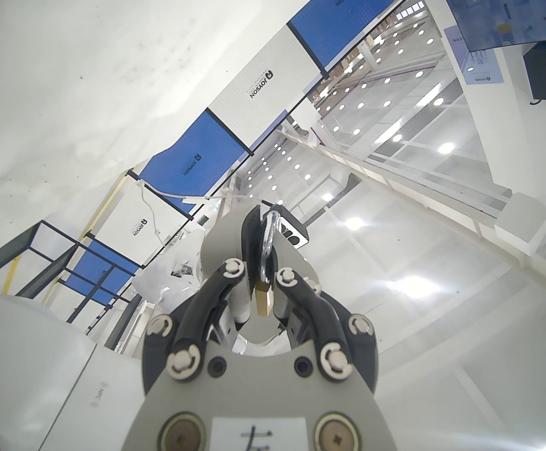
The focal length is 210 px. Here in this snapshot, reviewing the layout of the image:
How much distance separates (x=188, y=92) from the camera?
12.48 inches

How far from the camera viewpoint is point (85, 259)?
12.804 feet

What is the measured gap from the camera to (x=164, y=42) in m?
0.154

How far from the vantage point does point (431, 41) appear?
9088mm

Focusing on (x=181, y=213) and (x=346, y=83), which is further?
(x=346, y=83)

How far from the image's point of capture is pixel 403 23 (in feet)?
34.124

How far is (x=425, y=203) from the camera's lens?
543.0 centimetres

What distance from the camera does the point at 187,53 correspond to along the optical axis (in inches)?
8.00

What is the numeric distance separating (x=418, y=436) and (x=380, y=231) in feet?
17.506

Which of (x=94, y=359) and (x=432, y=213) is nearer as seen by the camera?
(x=94, y=359)

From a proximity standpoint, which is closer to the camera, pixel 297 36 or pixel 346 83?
pixel 297 36

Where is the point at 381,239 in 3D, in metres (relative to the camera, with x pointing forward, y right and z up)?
(6.606, 3.808, -0.450)

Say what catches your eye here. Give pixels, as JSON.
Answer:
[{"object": "padlock", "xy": [265, 300]}]

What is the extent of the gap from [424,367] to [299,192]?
29.268 ft

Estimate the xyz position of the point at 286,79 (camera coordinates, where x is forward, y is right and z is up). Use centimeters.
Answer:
(247.7, 26.6, 181.2)

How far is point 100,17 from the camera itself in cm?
9.8

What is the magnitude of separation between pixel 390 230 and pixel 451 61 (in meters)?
5.000

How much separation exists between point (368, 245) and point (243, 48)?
745.0cm
